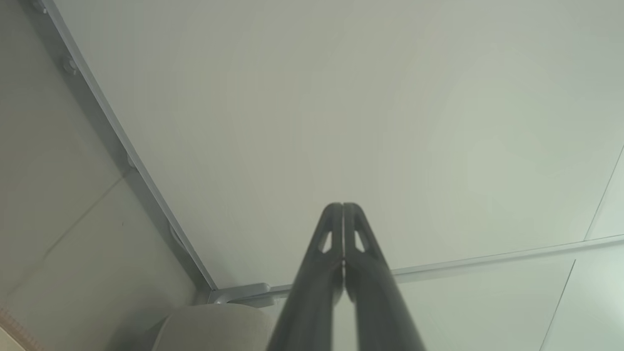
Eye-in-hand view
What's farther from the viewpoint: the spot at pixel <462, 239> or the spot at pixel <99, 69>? The spot at pixel <462, 239> is further.
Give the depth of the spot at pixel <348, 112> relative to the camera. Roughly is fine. Around 67 cm.
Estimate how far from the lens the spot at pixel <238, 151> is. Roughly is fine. Around 73 cm.
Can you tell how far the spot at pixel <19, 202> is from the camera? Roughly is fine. 54 cm, roughly.
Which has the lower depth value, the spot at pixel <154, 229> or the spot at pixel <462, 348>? The spot at pixel <154, 229> is nearer the lens.
